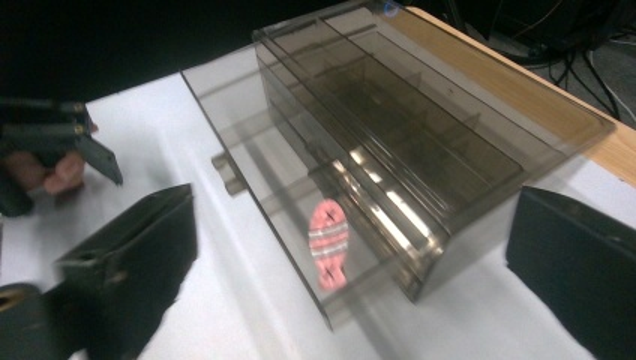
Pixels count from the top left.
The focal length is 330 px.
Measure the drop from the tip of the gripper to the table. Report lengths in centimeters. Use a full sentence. To bring its tips level with the table, the hand must descend 15.1 cm.
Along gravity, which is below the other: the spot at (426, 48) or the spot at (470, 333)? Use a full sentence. Of the spot at (426, 48) and the spot at (470, 333), the spot at (470, 333) is lower.
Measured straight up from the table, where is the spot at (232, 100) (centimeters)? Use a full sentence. Relative to the table, the height of the spot at (232, 100) is 5.3 cm.
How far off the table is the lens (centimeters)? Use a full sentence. The lens's height over the table is 24.5 cm.
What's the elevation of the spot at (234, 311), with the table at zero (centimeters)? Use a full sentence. Relative to the table, the height of the spot at (234, 311) is 0.0 cm.
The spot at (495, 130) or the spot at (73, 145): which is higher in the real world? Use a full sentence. The one that's higher is the spot at (73, 145).
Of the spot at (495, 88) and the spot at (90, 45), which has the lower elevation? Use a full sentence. Of the spot at (495, 88) and the spot at (90, 45), the spot at (90, 45) is lower.
